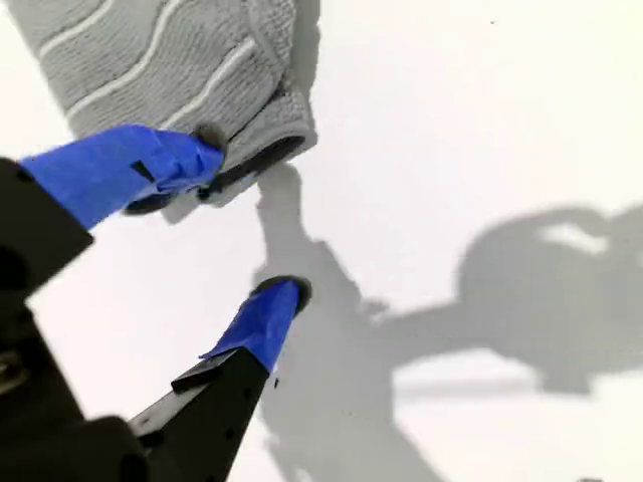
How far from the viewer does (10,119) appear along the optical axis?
0.219 metres

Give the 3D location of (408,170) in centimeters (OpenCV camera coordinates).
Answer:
(2.9, -2.4, 15.8)

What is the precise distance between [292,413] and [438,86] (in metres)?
0.142

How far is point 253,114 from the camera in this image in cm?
15.6

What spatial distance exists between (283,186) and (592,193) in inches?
4.07

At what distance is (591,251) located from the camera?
143 mm

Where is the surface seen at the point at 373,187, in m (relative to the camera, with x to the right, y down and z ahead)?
(0.017, -0.019, 0.163)

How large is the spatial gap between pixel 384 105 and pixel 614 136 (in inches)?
2.75

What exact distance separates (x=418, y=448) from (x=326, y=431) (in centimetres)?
3.8

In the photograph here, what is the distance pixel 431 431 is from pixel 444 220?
0.082 m

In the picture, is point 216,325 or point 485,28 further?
point 216,325

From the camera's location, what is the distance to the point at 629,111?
129mm

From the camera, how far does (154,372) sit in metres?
0.215

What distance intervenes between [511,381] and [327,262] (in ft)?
0.256

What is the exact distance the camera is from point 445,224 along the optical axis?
156 mm

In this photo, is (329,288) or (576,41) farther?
(329,288)

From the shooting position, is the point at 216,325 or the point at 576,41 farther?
the point at 216,325

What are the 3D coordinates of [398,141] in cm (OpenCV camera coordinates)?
(2.5, -3.5, 15.8)

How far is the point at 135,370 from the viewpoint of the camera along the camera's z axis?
220mm

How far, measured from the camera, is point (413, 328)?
0.551 ft

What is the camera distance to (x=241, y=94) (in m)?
0.154
